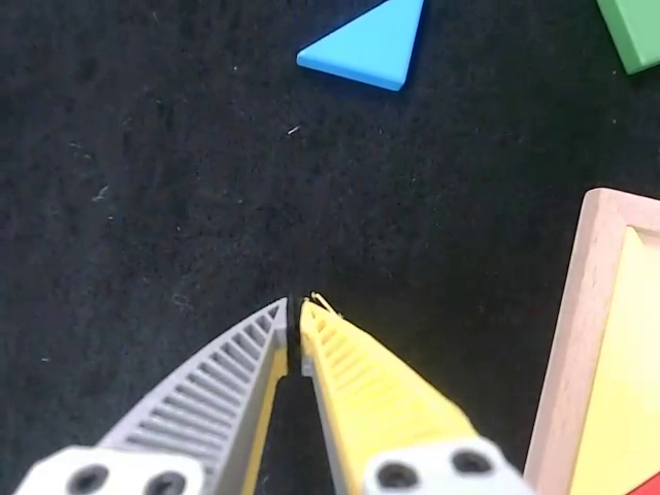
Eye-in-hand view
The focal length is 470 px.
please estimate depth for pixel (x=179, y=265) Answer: 14.2cm.
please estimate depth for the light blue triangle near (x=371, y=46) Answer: 14.2cm.
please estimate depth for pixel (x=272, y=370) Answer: 11.8cm.
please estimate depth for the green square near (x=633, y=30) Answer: 14.8cm.
